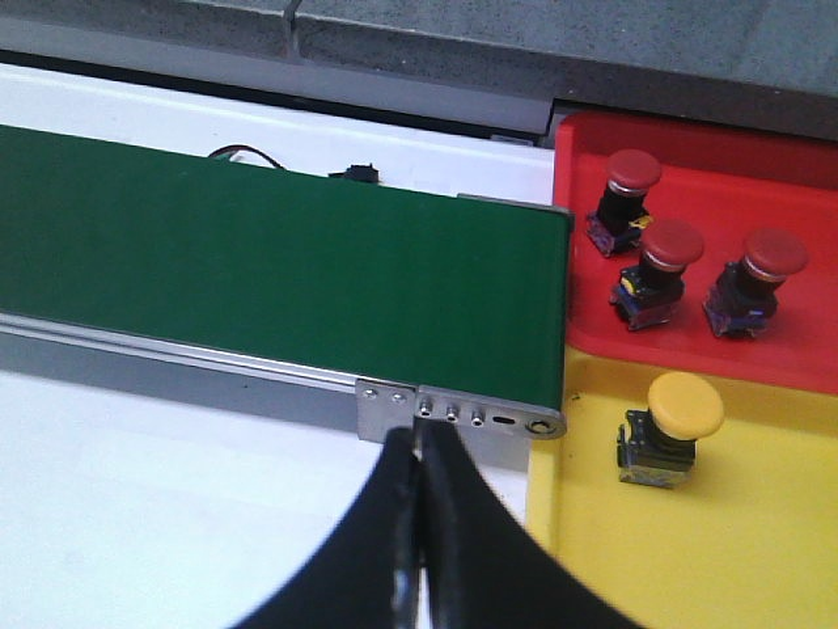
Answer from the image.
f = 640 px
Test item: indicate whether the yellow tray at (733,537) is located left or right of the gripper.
Right
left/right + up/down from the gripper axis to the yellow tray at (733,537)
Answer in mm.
176mm to the right; 184mm down
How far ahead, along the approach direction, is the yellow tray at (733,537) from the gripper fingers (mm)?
201mm
